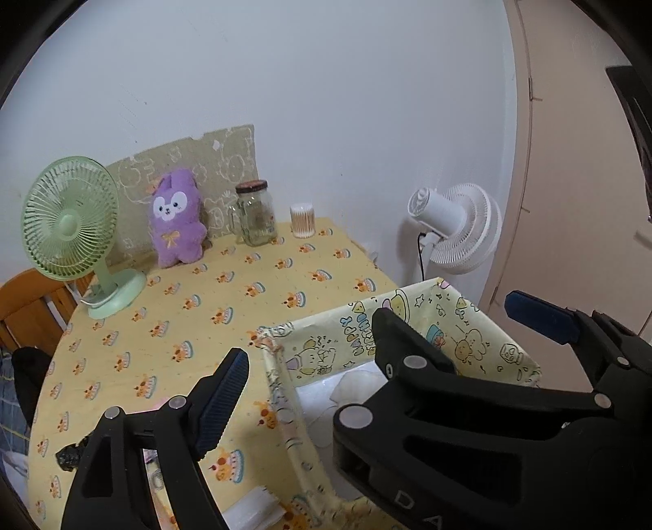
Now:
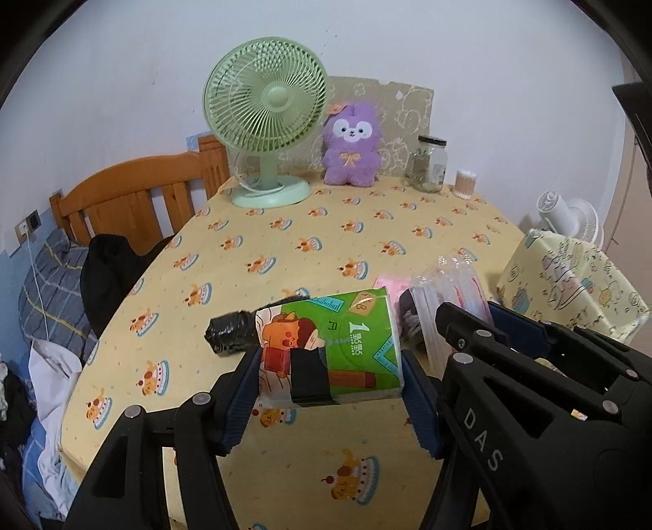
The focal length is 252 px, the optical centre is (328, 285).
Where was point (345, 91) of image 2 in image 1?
[162, 161]
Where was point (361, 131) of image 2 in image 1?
[176, 204]
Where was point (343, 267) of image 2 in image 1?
[138, 386]
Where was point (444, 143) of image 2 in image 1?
[265, 185]
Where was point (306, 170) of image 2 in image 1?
[149, 253]
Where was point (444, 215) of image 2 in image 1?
[261, 277]
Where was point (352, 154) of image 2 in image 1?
[172, 233]
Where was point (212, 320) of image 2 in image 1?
[56, 454]
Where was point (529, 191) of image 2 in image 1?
[400, 193]
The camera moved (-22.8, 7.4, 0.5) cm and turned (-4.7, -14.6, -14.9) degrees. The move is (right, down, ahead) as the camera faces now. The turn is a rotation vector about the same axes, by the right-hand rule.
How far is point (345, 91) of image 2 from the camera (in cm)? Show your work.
In image 1: (162, 161)
Lens distortion: too large to triangulate
Depth ≈ 49.9 cm
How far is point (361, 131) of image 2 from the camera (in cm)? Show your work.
In image 1: (176, 204)
Lens distortion: too large to triangulate
Depth ≈ 50.1 cm
